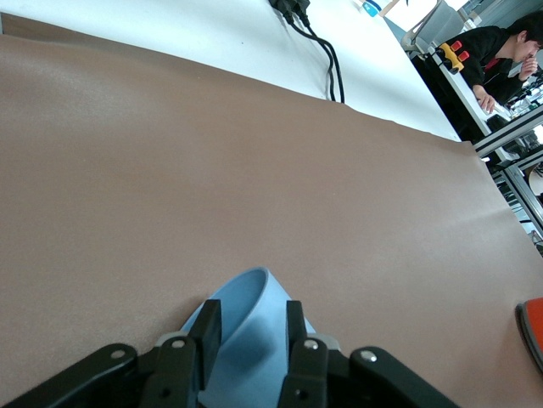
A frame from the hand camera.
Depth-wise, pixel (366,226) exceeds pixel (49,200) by 0.22 m.
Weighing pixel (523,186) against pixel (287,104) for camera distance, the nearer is pixel (287,104).
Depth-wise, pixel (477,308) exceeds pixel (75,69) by 0.25 m.
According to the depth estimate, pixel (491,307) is 0.54 m from the camera.
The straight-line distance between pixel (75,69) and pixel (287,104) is 0.25 m.
